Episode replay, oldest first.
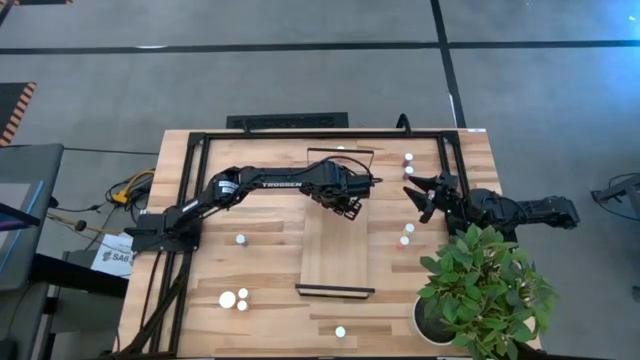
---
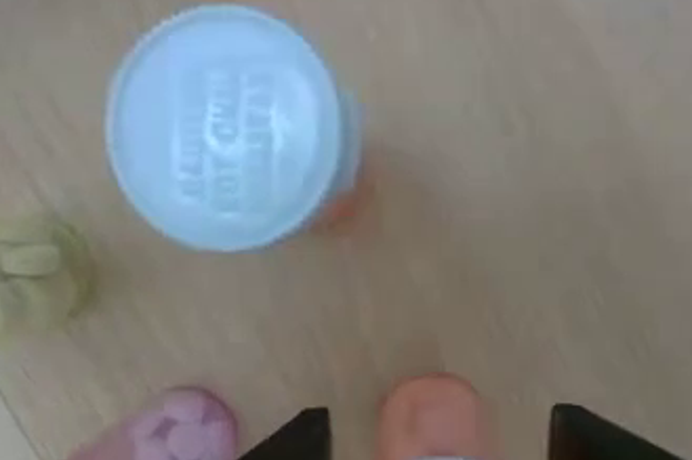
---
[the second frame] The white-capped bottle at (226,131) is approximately 25 millimeters in width.
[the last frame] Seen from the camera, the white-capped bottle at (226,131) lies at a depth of 69 millimeters.
